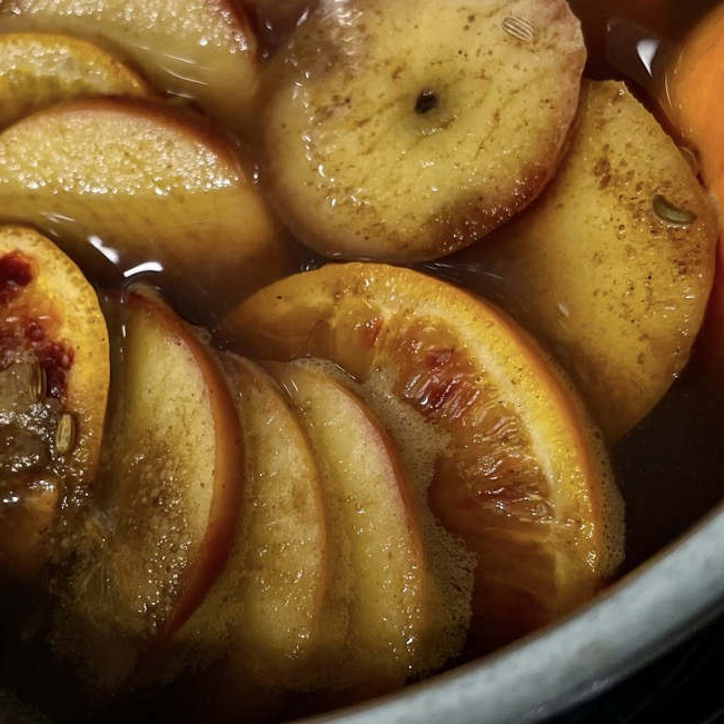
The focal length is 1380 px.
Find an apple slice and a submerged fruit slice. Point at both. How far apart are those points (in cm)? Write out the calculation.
Apple slice: pixel (155, 501), depth ≈ 24.6 cm
Submerged fruit slice: pixel (472, 425), depth ≈ 24.3 cm
Gap in the image plane ≈ 5.8 cm
Depth gap = 24.6 − 24.3 = 0.3 cm
Total distance = √(gap in the image plane² + depth gap²) = √(5.8² + 0.3²) = 5.8 cm
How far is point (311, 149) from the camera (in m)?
0.271
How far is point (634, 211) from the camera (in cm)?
25.4
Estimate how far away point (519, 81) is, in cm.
26.1
